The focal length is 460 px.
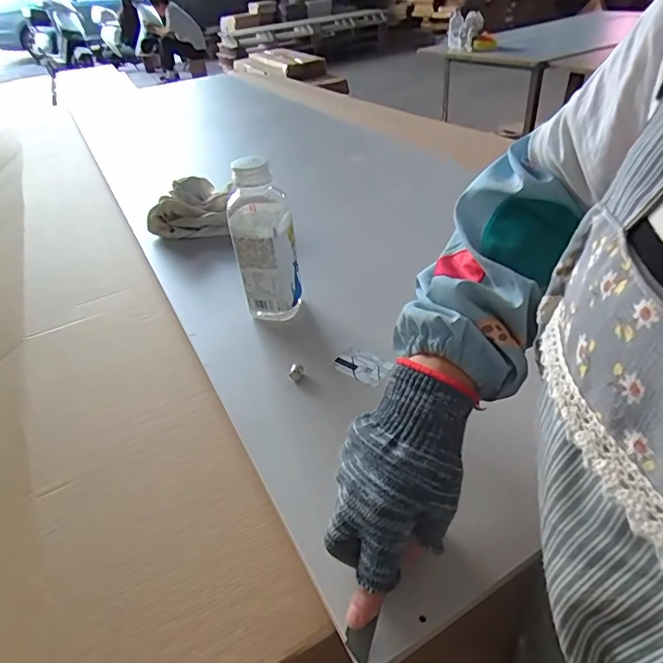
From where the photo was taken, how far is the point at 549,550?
0.178 m

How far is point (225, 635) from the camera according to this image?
1.026 ft

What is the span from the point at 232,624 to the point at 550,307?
0.293 m

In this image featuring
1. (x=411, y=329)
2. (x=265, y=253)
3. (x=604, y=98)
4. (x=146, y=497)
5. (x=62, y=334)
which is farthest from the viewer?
(x=62, y=334)

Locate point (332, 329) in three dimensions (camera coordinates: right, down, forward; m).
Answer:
(0.002, -0.004, 0.914)

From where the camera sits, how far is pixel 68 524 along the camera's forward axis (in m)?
0.386

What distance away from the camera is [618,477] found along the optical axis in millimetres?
145

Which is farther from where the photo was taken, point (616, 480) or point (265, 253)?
point (265, 253)

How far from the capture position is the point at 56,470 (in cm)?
42.6

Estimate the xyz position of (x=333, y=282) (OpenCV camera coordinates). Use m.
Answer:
(0.003, -0.094, 0.885)

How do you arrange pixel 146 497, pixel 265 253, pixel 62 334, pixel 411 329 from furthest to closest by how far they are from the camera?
pixel 62 334 → pixel 265 253 → pixel 146 497 → pixel 411 329

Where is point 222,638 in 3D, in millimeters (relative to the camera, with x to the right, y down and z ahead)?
(-74, 209, 312)

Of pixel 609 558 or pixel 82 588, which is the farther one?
pixel 82 588

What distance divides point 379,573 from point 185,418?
0.268 metres

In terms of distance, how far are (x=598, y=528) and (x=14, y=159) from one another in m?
1.504

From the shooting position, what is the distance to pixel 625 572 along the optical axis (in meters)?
0.153

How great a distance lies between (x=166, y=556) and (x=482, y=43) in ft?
8.664

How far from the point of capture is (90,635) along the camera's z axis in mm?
319

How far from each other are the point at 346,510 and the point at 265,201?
355 mm

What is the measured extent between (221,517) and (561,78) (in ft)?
7.674

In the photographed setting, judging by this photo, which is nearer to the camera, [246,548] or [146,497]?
[246,548]

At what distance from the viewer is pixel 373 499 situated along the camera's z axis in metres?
0.283

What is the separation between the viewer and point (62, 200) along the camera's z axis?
0.978m
